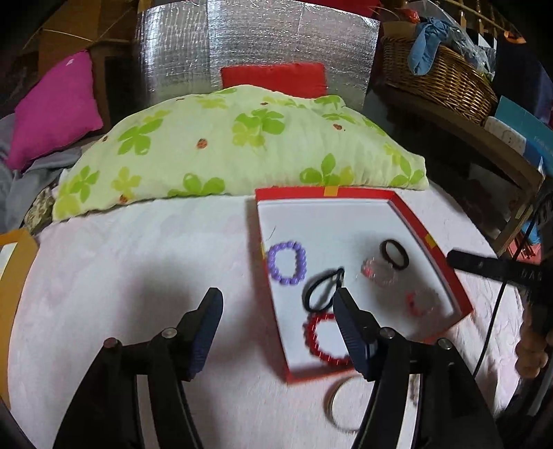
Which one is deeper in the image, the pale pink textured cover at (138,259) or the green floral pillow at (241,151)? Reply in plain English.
From the camera's viewpoint, the farther of the green floral pillow at (241,151) and the pale pink textured cover at (138,259) is the green floral pillow.
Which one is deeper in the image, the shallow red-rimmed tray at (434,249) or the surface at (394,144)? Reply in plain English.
From the camera's viewpoint, the farther of the surface at (394,144) and the shallow red-rimmed tray at (434,249) is the surface at (394,144).
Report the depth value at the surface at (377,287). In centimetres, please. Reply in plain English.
The z-distance from the camera to the surface at (377,287) is 23.4cm.
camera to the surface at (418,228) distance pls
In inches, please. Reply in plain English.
Relative to the camera, the surface at (418,228) sits at a depth of 11.9in.
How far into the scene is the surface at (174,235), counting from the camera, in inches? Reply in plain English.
The range from the camera to the surface at (174,235) is 11.0in.
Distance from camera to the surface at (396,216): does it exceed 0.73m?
No.
